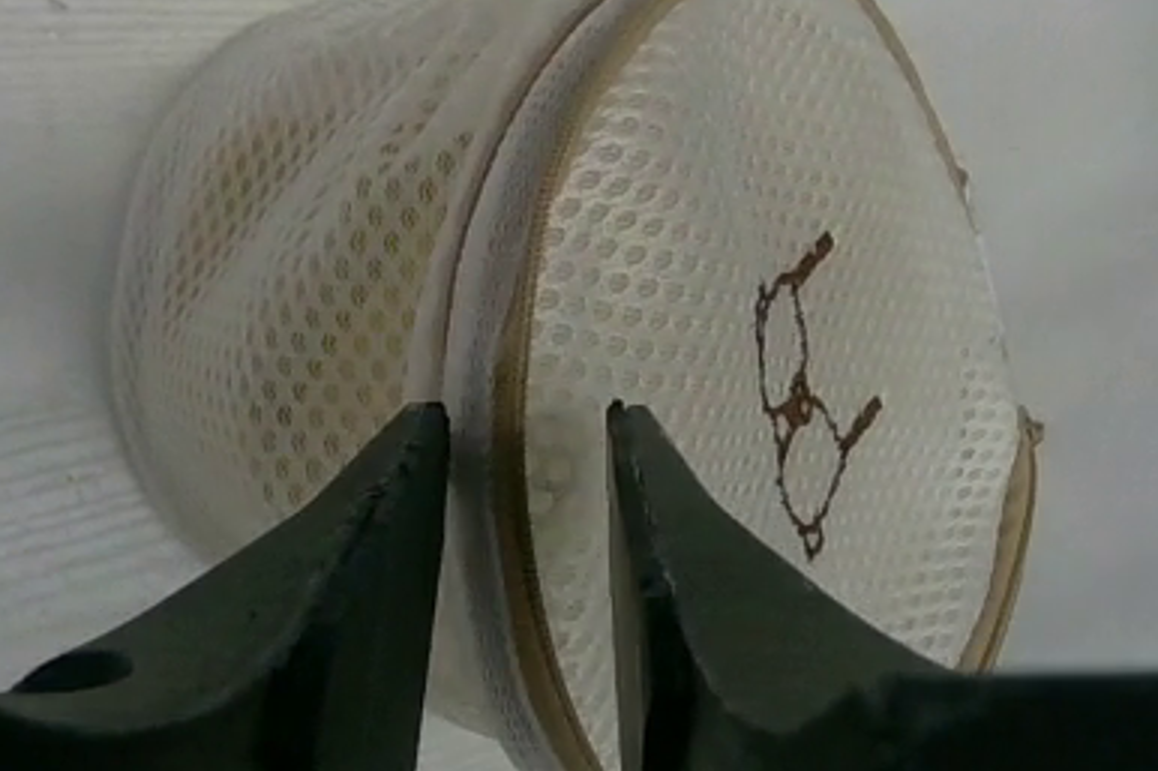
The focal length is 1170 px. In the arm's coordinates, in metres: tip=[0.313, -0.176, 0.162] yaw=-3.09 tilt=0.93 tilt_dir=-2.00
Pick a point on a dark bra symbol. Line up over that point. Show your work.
Dark bra symbol: pixel (799, 406)
Spot straight below the gripper: (509, 403)
Gap right in the image ≈ 0.067 m
Gap up in the image ≈ -0.011 m
Image right, in the arm's axes = (cos(yaw), sin(yaw)) = (cos(-3.09), sin(-3.09)) = (-0.999, -0.052)
Image up, in the arm's axes = (-sin(yaw), cos(yaw)) = (0.052, -0.999)
Move = gap right · image right + gap up · image up = 0.067 · (-0.999, -0.052) + (-0.011) · (0.052, -0.999) = (-0.068, 0.008) m
Goal = tip + move = (0.313, -0.176) + (-0.068, 0.008) = (0.245, -0.168) m
Length of the move = √((-0.068)² + 0.008²) = 0.068 m
Already lined up (within 0.02 m)? 0.068 ≥ 0.02, so no
